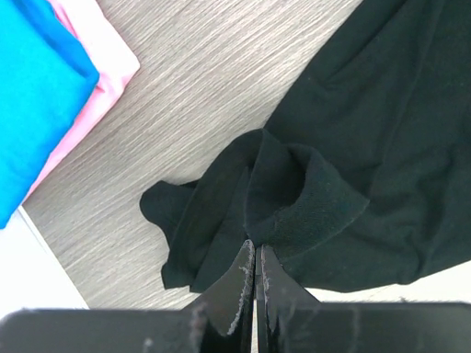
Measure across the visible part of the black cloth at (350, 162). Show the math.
Actual size: about 26.5 cm
Edge pixels: (350, 17), (350, 290)
Size in pixels = 290 - 17 = 273 px
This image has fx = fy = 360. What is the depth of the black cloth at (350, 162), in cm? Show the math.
Distance = focal length * actual size / size in pixels = 360 * 26.5 / 273 = 34.9 cm
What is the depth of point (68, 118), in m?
0.318
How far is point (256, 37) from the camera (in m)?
0.356
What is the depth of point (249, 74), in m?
0.363
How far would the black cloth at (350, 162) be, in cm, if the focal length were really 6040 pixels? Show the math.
Distance = focal length * actual size / size in pixels = 6040 * 26.5 / 273 = 586.3 cm
